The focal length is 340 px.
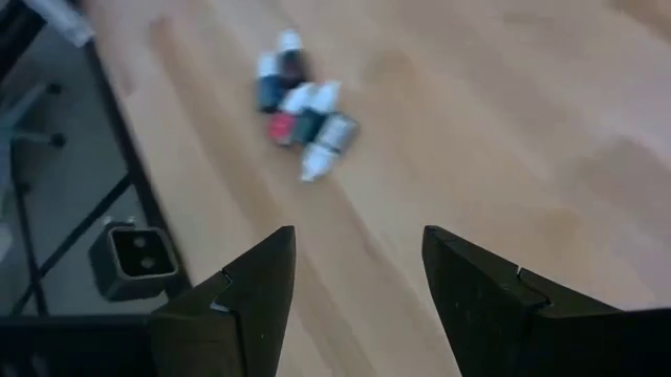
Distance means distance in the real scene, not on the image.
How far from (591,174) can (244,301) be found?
0.593 feet

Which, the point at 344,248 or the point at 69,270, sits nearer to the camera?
the point at 344,248

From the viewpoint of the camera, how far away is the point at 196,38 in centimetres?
31.8

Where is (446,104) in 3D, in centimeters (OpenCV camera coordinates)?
(6.8, -4.9, 20.5)

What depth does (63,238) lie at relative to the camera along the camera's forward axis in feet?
5.855

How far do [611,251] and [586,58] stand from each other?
101 mm

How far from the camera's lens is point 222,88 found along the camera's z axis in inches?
11.40

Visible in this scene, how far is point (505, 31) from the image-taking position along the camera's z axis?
198 millimetres

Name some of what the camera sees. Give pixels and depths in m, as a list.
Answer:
- loose vials [302, 100]: 0.234 m

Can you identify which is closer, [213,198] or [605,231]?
[605,231]

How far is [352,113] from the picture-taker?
0.231 meters

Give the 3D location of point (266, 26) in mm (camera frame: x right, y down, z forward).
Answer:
(-55, -132, 282)

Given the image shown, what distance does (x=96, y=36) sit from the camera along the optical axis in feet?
1.299

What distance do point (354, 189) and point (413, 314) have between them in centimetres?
8.2

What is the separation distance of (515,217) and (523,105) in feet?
0.205

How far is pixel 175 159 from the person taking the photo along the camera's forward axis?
0.975ft

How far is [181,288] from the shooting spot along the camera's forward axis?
0.258 m

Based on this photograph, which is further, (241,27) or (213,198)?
(241,27)
